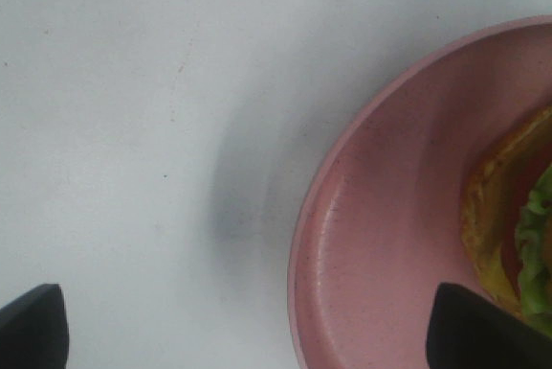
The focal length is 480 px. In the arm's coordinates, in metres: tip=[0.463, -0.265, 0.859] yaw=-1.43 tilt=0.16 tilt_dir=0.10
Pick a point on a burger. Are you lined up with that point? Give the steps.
Burger: pixel (506, 200)
Spot straight below the gripper: (240, 219)
Offset right in the picture ~ 0.101 m
Offset up in the picture ~ 0.016 m
Picture right, in the arm's axes = (cos(yaw), sin(yaw)) = (cos(-1.43), sin(-1.43)) = (0.140, -0.990)
Picture up, in the arm's axes = (-sin(yaw), cos(yaw)) = (0.990, 0.140)
Move = offset right * picture right + offset up * picture up = 0.101 * (0.140, -0.990) + 0.016 * (0.990, 0.140) = (0.030, -0.098) m
Goal = tip + move = (0.463, -0.265) + (0.030, -0.098) = (0.493, -0.363) m
Distance to move = sqrt(0.030**2 + (-0.098)**2) = 0.102 m
Lined up (within 0.02 m)? 0.102 >= 0.02, so no
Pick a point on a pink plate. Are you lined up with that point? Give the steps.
Pink plate: pixel (376, 242)
Spot straight below the gripper: (240, 219)
Offset right in the picture ~ 0.063 m
Offset up in the picture ~ -0.011 m
Picture right, in the arm's axes = (cos(yaw), sin(yaw)) = (cos(-1.43), sin(-1.43)) = (0.140, -0.990)
Picture up, in the arm's axes = (-sin(yaw), cos(yaw)) = (0.990, 0.140)
Move = offset right * picture right + offset up * picture up = 0.063 * (0.140, -0.990) + (-0.011) * (0.990, 0.140) = (-0.002, -0.064) m
Goal = tip + move = (0.463, -0.265) + (-0.002, -0.064) = (0.461, -0.329) m
Distance to move = sqrt((-0.002)**2 + (-0.064)**2) = 0.064 m
Lined up (within 0.02 m)? 0.064 >= 0.02, so no
